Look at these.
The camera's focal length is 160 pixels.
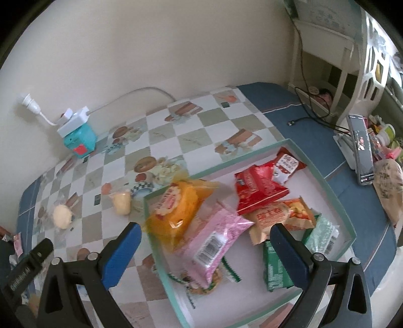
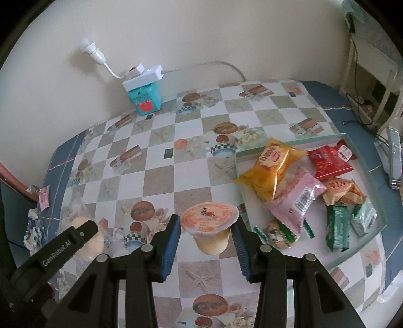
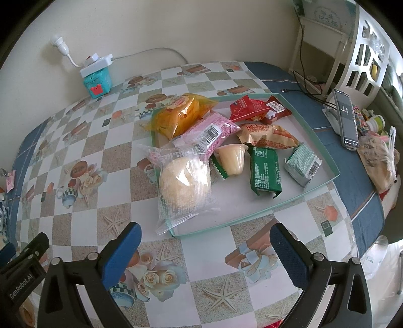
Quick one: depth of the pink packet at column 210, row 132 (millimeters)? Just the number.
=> 199
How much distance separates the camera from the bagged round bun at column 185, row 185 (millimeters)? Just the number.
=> 152
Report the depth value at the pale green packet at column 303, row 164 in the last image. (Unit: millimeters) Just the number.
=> 205
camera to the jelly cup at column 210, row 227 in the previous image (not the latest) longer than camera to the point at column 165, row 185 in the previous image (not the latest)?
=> No
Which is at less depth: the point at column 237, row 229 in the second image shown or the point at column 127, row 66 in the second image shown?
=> point at column 237, row 229 in the second image shown
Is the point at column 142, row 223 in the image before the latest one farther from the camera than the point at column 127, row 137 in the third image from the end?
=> No
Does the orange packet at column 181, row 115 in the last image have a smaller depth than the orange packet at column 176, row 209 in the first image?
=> No
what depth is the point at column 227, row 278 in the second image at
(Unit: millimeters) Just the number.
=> 190
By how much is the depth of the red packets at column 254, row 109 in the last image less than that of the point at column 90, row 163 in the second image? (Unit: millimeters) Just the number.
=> 139
